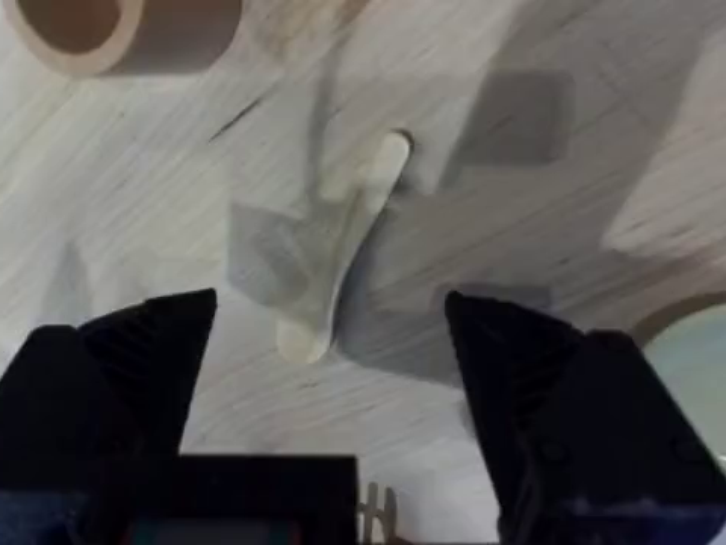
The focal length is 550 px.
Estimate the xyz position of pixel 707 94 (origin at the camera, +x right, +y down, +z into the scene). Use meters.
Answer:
(0.104, -0.054, 0.175)

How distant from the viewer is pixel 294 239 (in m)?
0.23

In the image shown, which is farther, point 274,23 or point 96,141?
point 96,141

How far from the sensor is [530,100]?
7.46 inches

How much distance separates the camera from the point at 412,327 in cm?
23.1

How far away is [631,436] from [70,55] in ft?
0.62

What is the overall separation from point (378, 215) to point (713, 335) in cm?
12.0

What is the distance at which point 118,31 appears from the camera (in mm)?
163

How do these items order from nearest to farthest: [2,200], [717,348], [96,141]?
1. [717,348]
2. [96,141]
3. [2,200]

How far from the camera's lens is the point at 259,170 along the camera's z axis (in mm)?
228

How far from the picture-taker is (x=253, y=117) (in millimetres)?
220

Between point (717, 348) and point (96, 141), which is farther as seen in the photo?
point (96, 141)

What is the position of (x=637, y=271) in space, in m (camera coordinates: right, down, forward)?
(0.094, 0.000, 0.199)

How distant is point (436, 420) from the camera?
0.24m

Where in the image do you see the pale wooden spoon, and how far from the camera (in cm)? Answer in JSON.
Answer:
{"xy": [344, 250], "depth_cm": 22.3}

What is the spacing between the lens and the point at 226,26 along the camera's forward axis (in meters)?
0.20

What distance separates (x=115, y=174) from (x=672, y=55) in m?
0.22

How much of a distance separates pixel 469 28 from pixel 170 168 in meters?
0.14
